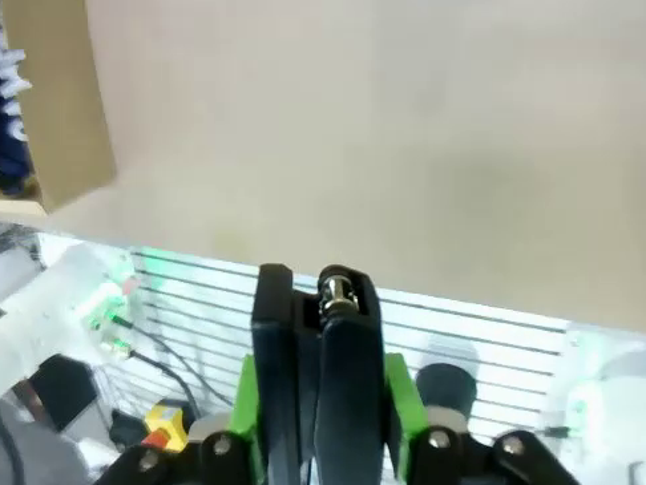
**Along the viewing direction, how far away is the box at column 76, row 92? Report lengths in millimetres.**
About 350 mm.

**Depth reading at the stapler at column 321, row 332? Report lengths in millimetres.**
About 118 mm.

**How far from the camera would you say the surface at column 238, row 124 is? Report lengths in millimetres.**
About 337 mm.

**Find the difference in distance from the camera, the surface at column 566, row 290 versus the surface at column 270, row 282. Report lengths in millimetres.**
About 164 mm.

**Which is nearest the camera out of the surface at column 152, row 88 and the surface at column 590, row 85?**
The surface at column 590, row 85.

**Which is more close to camera, the surface at column 580, row 397 or the surface at column 517, row 467?**
The surface at column 517, row 467.

**In the actual world, the surface at column 270, row 282 is how far from the surface at column 517, row 467? Report lengths in millimetres.**
About 79 mm.

